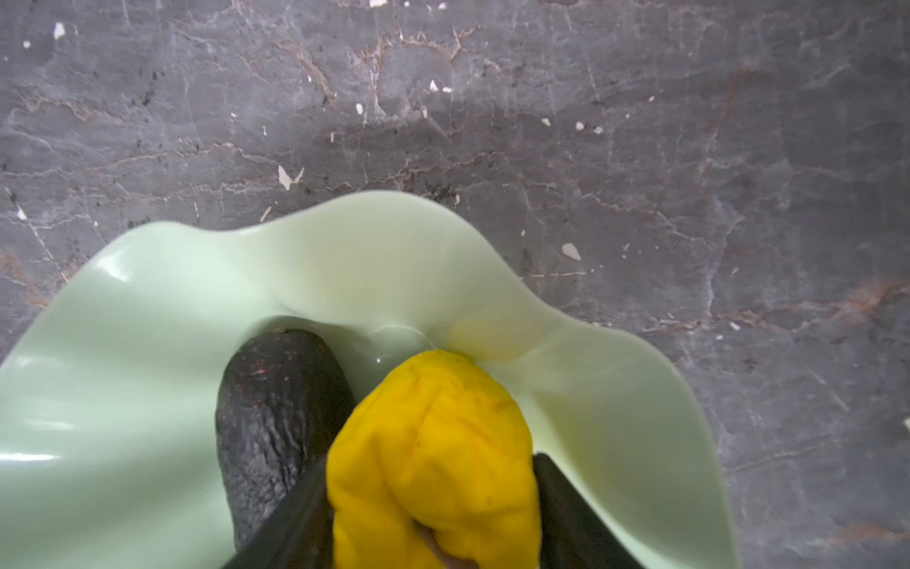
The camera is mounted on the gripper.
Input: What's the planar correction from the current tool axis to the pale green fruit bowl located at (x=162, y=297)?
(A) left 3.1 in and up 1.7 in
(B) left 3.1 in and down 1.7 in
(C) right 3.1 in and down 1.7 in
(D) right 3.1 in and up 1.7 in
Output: A
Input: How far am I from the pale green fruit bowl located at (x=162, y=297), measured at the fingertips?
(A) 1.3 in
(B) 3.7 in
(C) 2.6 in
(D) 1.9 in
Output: B
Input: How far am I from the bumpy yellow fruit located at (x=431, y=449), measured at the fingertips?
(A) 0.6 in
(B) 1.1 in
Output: B
